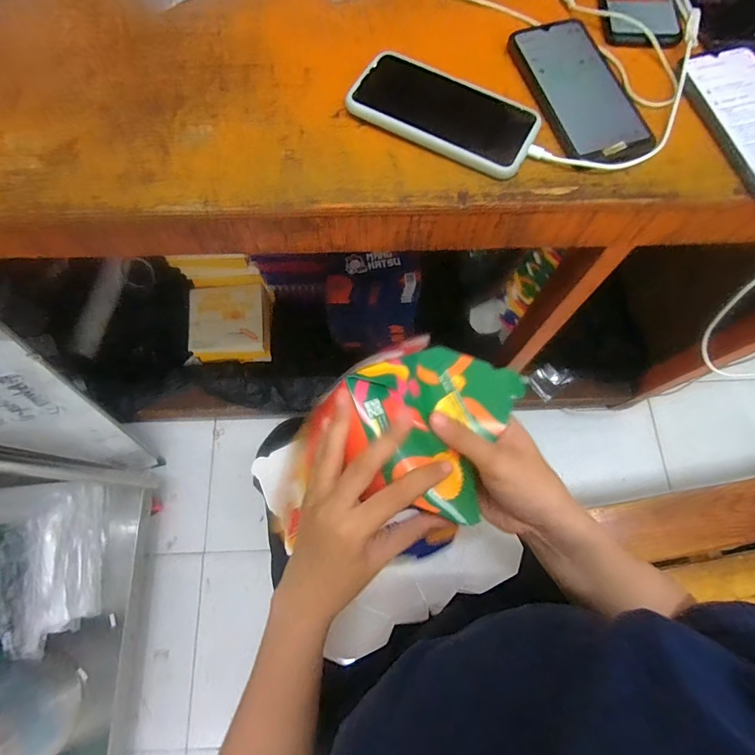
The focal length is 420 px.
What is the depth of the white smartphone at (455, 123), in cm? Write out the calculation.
Edge pixels: (357, 79), (528, 153)
Physical size across the view ~ 17.3 cm
Apparent size = sqrt((528 - 357)**2 + (153 - 79)**2) = 186 px
Distance from the camera = focal length * physical size / apparent size = 420 * 17.3 / 186 = 39.1 cm
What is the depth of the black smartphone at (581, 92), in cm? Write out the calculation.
Edge pixels: (539, 26), (622, 161)
Physical size across the view ~ 15.1 cm
Apparent size = sqrt((622 - 539)**2 + (161 - 26)**2) = 158 px
Distance from the camera = focal length * physical size / apparent size = 420 * 15.1 / 158 = 40.1 cm
